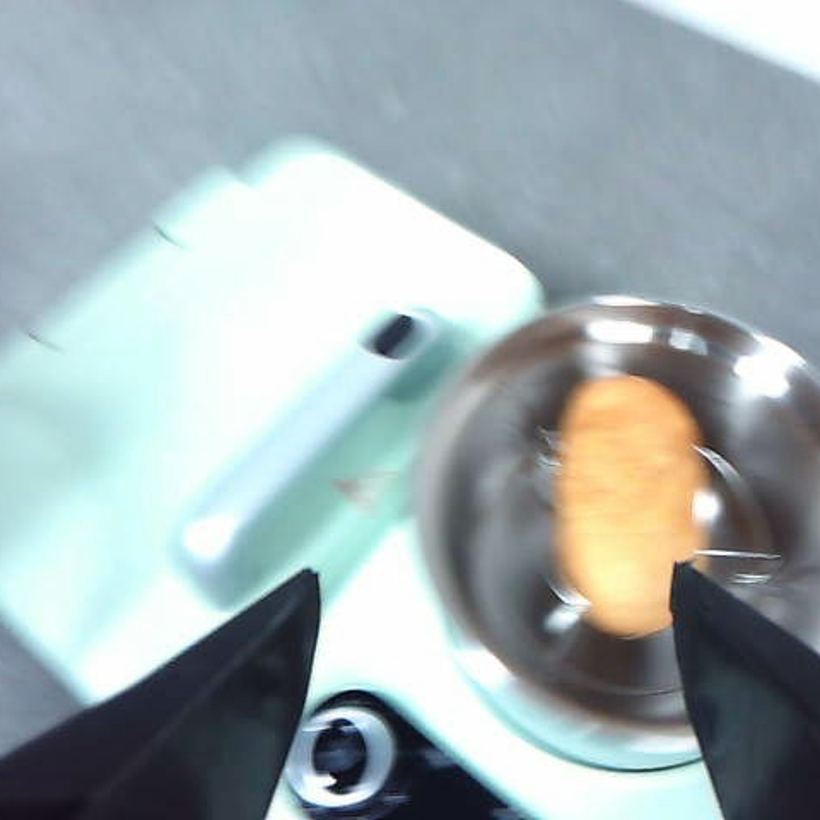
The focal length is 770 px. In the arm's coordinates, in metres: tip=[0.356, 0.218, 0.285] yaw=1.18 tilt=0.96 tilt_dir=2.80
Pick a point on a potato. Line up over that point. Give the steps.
Potato: pixel (629, 479)
Spot straight below the gripper: (524, 784)
Offset right in the picture: about 0.038 m
Offset up in the picture: about 0.081 m
Picture right, in the arm's axes = (cos(yaw), sin(yaw)) = (cos(1.18), sin(1.18)) = (0.381, 0.925)
Picture up, in the arm's axes = (-sin(yaw), cos(yaw)) = (-0.925, 0.381)
Move = offset right * picture right + offset up * picture up = 0.038 * (0.381, 0.925) + 0.081 * (-0.925, 0.381) = (-0.060, 0.066) m
Target = tip + move = (0.356, 0.218) + (-0.060, 0.066) = (0.296, 0.284) m
Distance to move = sqrt((-0.060)^2 + 0.066^2) = 0.089 m
Lined up already (within 0.02 m)? 0.089 >= 0.02, so no
